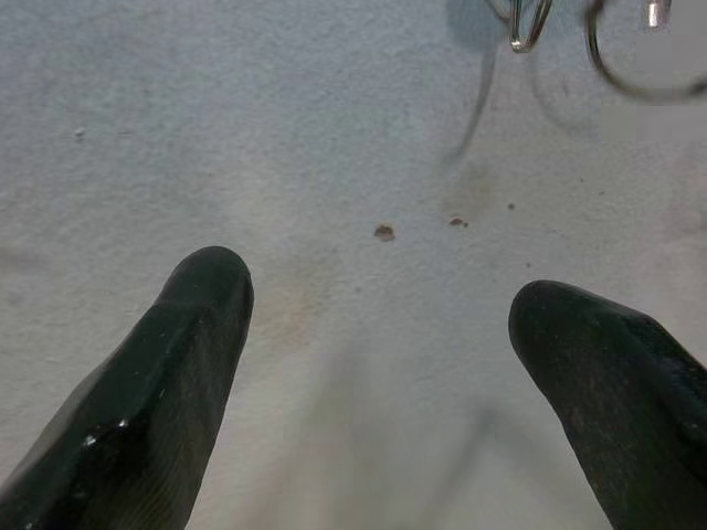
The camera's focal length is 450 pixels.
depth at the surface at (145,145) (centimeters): 13.1
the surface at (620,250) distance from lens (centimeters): 22.0
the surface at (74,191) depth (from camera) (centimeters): 12.9
